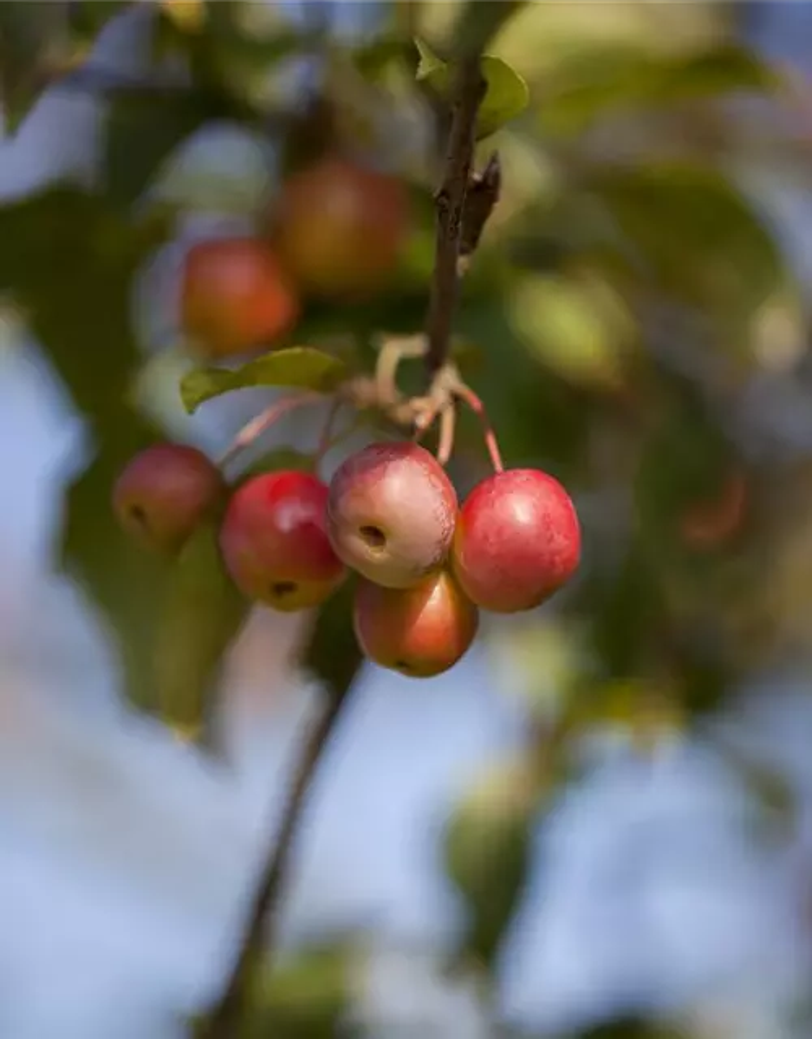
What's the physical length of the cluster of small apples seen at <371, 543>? Maybe 3.0 inches.
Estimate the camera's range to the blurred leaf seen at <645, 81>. Roughly 20.6 inches.
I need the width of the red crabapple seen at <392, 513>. It's about 0.9 inches across.
